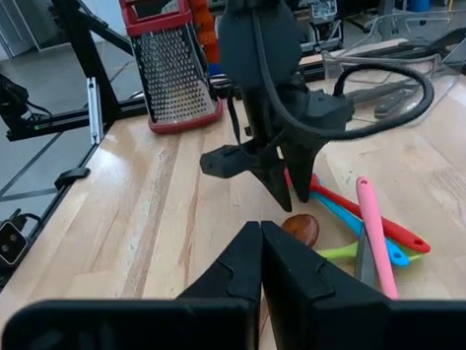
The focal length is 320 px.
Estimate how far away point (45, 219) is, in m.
0.489
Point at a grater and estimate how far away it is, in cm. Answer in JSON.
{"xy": [184, 107], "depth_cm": 62.6}
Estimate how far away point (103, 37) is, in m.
0.664
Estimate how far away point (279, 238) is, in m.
0.089
